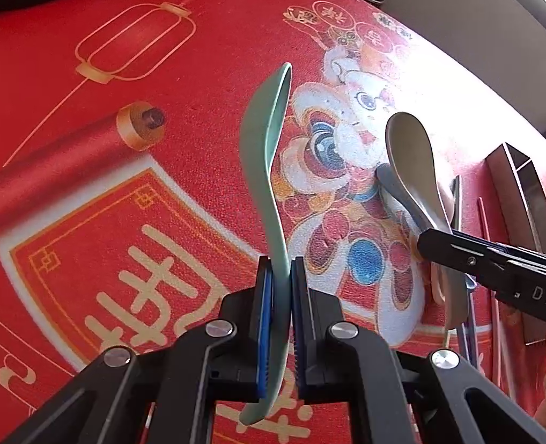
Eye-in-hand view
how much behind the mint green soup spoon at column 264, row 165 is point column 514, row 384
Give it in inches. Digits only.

5.3

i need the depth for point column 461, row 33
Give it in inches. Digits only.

39.5

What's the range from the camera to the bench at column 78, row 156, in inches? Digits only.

8.0

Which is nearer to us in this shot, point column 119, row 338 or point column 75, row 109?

point column 119, row 338

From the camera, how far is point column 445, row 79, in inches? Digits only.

18.3

